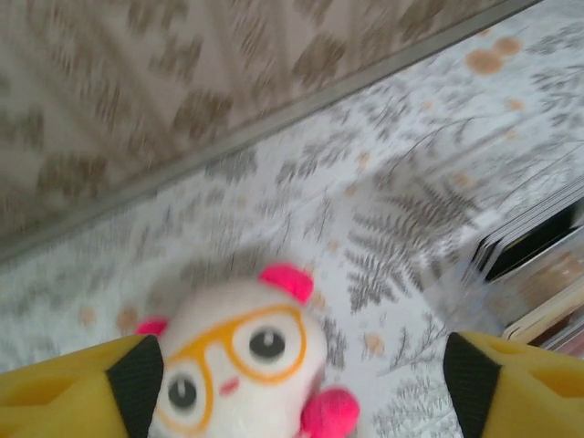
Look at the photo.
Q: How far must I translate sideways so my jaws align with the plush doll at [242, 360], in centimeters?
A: left 3.3 centimeters
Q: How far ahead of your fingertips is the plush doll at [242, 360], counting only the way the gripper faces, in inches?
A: 3.3 inches
